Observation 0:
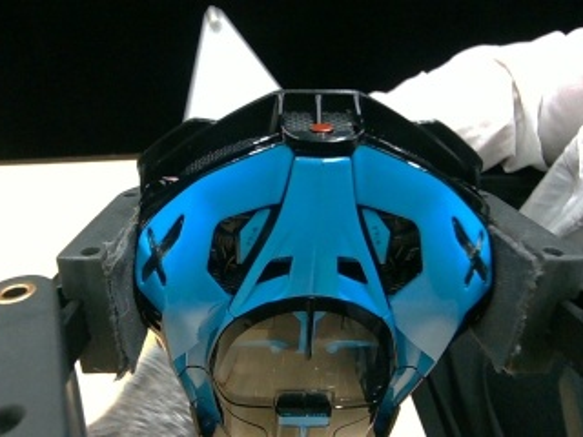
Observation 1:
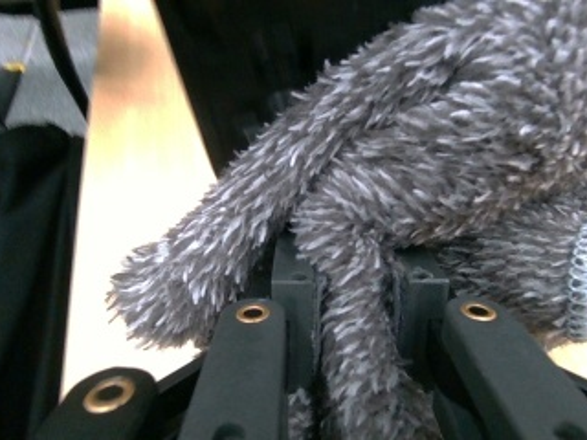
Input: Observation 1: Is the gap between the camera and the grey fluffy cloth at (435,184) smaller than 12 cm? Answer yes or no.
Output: Yes.
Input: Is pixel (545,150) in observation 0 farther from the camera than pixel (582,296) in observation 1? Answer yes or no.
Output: Yes.
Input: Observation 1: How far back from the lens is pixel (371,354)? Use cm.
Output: 7.3 cm.
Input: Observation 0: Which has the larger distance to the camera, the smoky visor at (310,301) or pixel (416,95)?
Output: Pixel (416,95).
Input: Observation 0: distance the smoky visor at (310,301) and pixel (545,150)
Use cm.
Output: 39.0 cm.
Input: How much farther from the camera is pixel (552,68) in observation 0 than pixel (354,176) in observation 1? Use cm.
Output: 27.3 cm.
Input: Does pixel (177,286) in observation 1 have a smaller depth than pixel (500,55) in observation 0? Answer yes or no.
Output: Yes.
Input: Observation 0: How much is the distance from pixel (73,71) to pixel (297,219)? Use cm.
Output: 113.3 cm.
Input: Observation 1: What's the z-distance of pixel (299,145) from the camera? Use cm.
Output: 8.2 cm.
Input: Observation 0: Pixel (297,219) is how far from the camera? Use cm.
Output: 7.2 cm.
